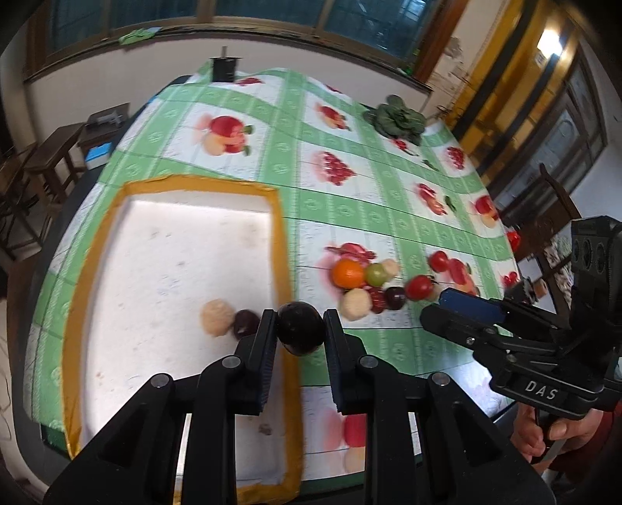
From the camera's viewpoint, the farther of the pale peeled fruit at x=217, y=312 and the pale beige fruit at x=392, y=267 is the pale beige fruit.
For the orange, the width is 0.034 m.
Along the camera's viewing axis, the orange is 0.236 m out.
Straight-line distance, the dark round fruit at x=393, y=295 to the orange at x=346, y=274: 0.062 m.
